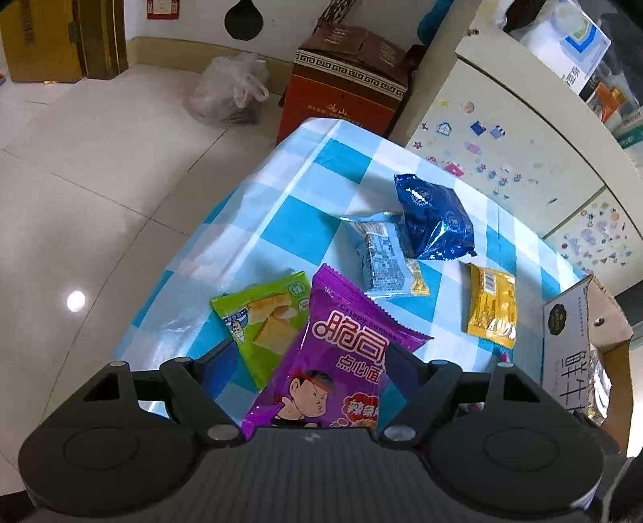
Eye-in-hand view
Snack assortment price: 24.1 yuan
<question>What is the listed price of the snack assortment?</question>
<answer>The snack assortment is listed at 24.1 yuan.</answer>
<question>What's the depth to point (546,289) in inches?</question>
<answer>12.1</answer>
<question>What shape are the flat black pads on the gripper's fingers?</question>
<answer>Round, like discs</answer>
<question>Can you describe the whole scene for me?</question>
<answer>A black gripper reaches over a table covered with a checked cloth, where several colourful snack packets are lying. An open box sits at the right edge, and a pale cabinet decorated with small stickers stands behind. Pale floor tiles, a red carton and a clear plastic bag can be seen beyond the table.</answer>
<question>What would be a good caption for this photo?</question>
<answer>A black gripper hovers over colourful snack packets on a blue and white checked tablecloth.</answer>
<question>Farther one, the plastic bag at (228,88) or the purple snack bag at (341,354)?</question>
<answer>plastic bag</answer>
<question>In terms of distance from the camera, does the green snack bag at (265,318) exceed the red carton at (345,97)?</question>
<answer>no</answer>
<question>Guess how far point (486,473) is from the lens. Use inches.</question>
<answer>1.6</answer>
